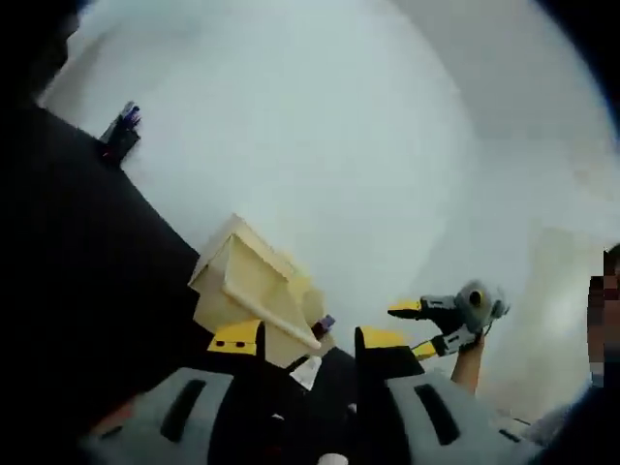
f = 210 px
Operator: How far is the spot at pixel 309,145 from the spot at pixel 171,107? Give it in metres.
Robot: about 0.42 m
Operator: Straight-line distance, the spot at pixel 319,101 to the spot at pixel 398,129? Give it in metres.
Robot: about 0.35 m
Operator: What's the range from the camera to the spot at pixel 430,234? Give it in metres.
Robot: about 0.84 m
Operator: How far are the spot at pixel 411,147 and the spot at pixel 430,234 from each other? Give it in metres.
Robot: about 0.40 m
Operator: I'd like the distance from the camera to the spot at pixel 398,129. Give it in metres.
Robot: about 0.69 m
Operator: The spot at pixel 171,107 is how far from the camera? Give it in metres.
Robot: about 0.37 m
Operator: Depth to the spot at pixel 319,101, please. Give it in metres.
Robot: about 0.55 m
